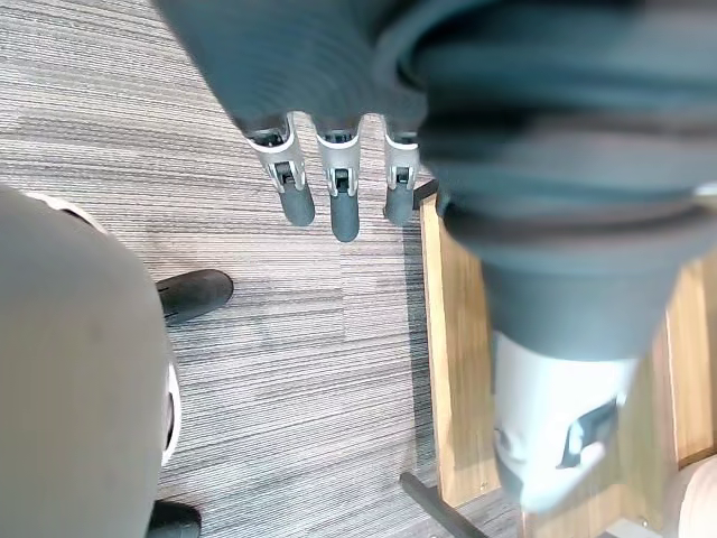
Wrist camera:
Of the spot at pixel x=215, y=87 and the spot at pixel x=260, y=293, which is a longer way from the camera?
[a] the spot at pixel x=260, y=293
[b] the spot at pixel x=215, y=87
a
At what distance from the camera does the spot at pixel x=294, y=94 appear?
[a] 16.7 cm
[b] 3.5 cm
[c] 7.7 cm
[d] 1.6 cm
c
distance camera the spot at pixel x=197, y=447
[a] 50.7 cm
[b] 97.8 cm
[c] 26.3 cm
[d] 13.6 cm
a
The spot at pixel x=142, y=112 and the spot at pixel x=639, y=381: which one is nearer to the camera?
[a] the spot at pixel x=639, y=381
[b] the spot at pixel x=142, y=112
a
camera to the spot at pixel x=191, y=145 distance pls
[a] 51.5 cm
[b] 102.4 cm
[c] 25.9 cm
a
